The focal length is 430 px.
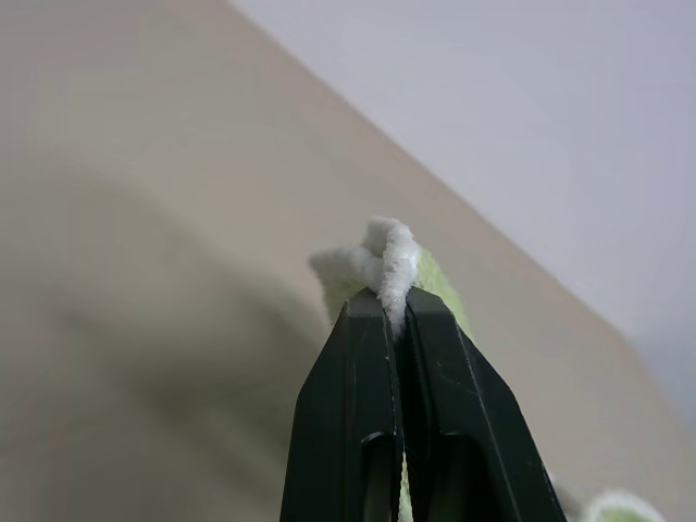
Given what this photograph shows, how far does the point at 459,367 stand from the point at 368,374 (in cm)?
1.5

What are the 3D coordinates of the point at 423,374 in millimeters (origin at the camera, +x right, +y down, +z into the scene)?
(12, 17, 66)

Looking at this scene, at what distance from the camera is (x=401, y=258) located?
0.088m

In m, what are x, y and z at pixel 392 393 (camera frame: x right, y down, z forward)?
(0.006, 0.019, 0.062)

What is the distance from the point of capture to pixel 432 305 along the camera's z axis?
7.9 cm

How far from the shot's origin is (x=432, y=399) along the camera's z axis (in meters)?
0.062

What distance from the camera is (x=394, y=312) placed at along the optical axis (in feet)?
0.259

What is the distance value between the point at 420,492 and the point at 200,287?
0.546ft

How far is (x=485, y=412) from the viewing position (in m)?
0.061

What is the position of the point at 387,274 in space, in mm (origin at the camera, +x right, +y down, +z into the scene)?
(8, 2, 86)

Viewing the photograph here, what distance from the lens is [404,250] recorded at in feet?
0.295

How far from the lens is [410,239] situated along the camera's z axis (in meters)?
0.095

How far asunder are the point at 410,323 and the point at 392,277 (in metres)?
0.013

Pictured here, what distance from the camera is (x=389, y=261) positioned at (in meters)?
0.089

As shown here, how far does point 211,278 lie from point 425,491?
17.5cm

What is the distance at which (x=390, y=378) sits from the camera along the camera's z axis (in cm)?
6.4
